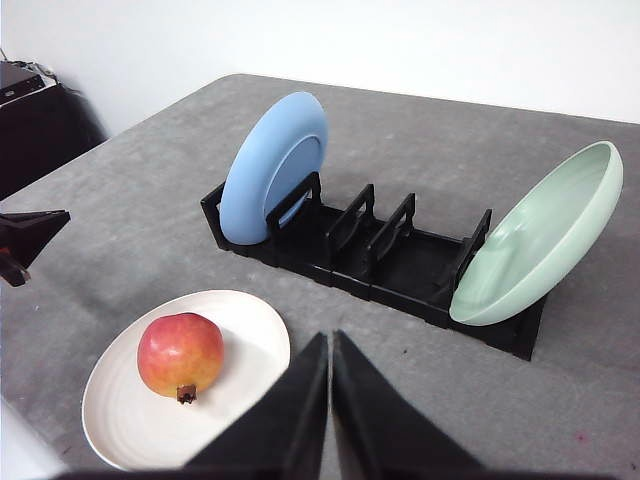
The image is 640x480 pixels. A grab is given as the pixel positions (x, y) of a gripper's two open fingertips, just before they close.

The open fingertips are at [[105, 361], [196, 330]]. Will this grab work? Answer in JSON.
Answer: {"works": false, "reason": "finger_hits_object"}

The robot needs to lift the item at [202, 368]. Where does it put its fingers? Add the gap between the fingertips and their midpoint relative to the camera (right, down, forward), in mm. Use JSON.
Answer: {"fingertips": [[144, 388], [211, 317]], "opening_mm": 89, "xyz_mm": [-144, 109, 439]}

